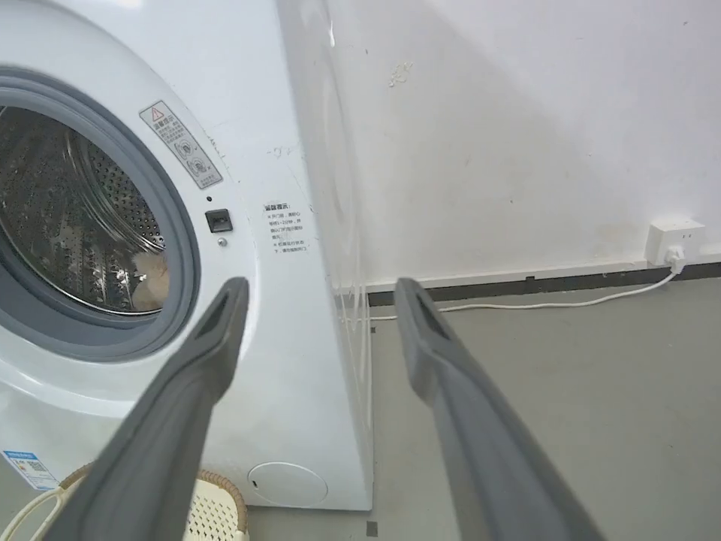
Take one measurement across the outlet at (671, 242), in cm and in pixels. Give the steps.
Actual size ≈ 11.0 cm
Opposite edges: (647, 242), (702, 242)
Size in the image = 702 − 647 = 55 px
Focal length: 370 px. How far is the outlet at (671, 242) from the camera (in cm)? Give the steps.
Distance = focal length × actual size ÷ size in the image = 370 × 11.0 ÷ 55 = 74.0 cm
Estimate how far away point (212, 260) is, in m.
0.374
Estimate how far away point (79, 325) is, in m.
0.510
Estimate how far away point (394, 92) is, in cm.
74.9
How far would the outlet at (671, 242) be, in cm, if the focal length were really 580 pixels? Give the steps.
Distance = focal length × actual size ÷ size in the image = 580 × 11.0 ÷ 55 = 116.0 cm
